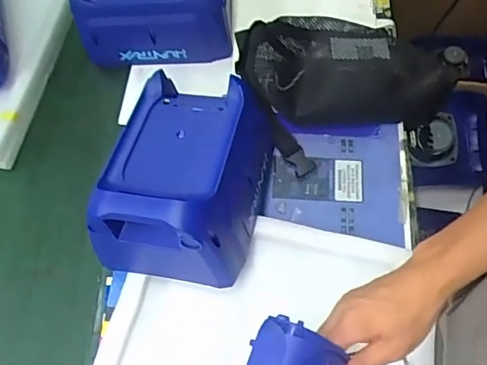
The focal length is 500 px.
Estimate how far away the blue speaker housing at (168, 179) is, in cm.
56.2
